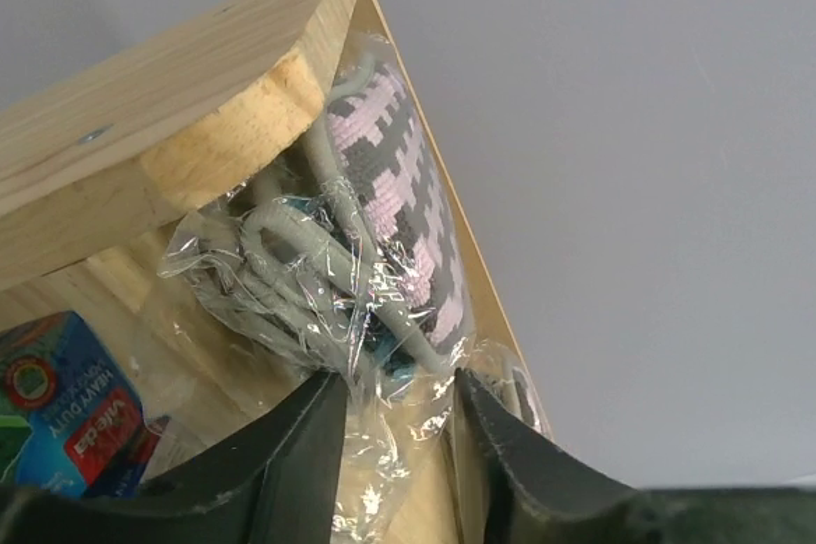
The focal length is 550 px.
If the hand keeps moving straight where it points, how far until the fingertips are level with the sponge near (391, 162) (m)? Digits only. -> 0.046
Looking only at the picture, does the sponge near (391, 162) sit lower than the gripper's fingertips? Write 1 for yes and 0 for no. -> 0
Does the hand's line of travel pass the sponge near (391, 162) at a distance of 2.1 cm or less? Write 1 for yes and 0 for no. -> 0
